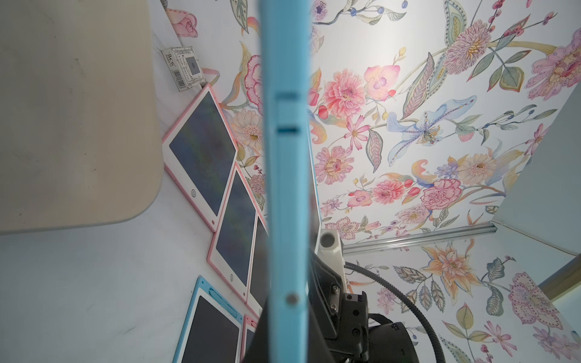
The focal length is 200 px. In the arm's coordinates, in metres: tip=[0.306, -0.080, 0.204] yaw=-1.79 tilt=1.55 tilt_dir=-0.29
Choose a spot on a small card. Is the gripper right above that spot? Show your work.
Small card: at (184, 68)
Going straight down, the gripper lands: left of the picture
Gap right in the picture ≈ -0.104 m (as if seen from straight overhead; perspective puts the point's pixel right of the landing spot)
Gap up in the picture ≈ 0.361 m
Picture right, in the arm's axes = (cos(yaw), sin(yaw)) = (cos(-1.79), sin(-1.79)) = (-0.217, -0.976)
Picture up, in the arm's axes = (-sin(yaw), cos(yaw)) = (0.976, -0.217)
Move = gap right × picture right + gap up × picture up = -0.104 × (-0.217, -0.976) + 0.361 × (0.976, -0.217) = (0.375, 0.023) m
New position = tip + move = (0.306, -0.080) + (0.375, 0.023) = (0.681, -0.057) m
Distance to move = √(0.375² + 0.023²) = 0.376 m
Lined up (within 0.02 m)? 0.376 ≥ 0.02, so no
